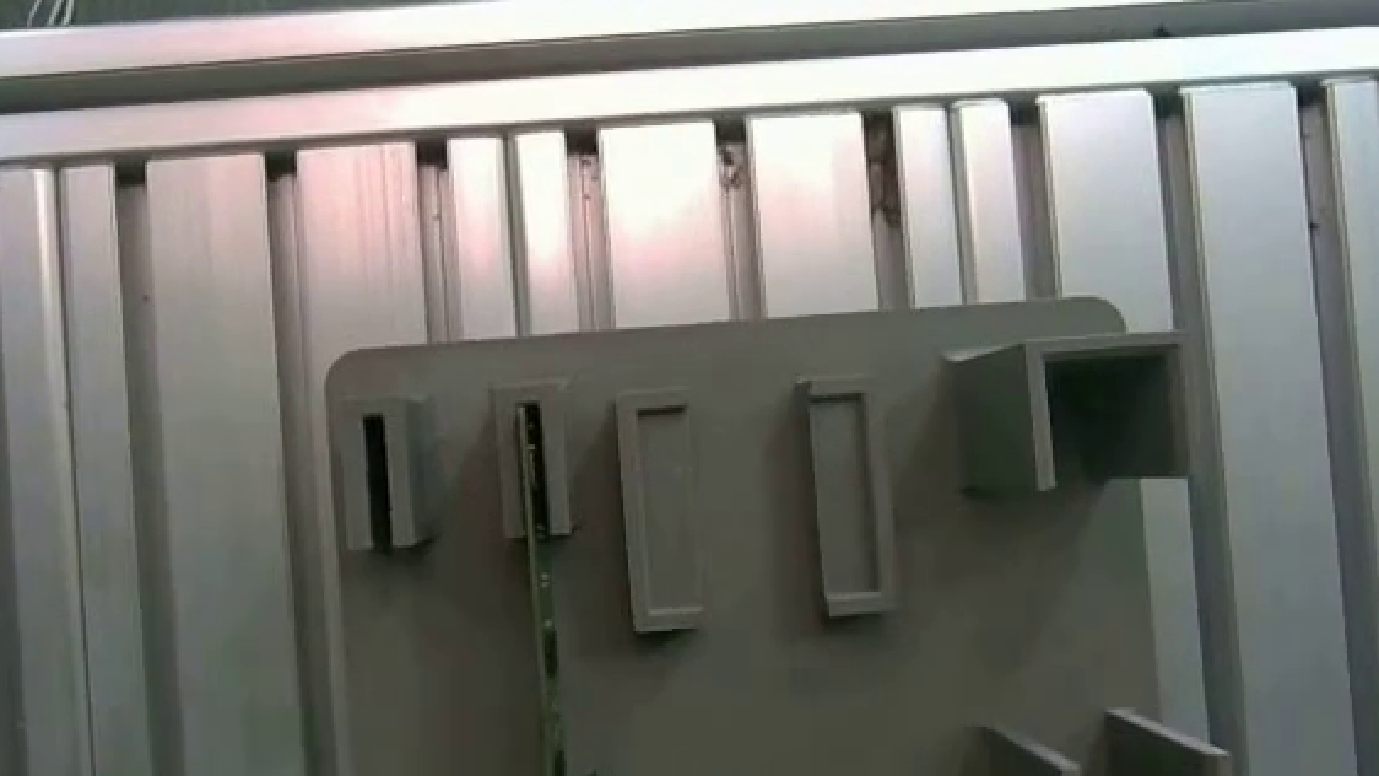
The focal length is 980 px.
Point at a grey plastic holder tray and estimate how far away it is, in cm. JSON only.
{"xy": [847, 548], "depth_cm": 23.7}
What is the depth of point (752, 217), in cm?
26.0
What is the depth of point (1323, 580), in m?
0.255
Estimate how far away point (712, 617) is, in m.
0.244
